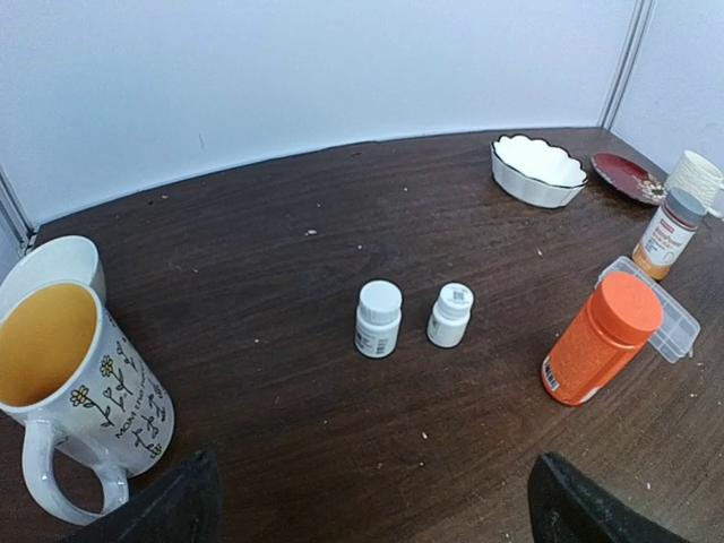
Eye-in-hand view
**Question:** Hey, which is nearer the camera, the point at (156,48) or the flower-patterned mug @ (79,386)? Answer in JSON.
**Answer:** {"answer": "flower-patterned mug @ (79,386)"}

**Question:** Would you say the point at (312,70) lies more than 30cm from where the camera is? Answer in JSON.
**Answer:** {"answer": true}

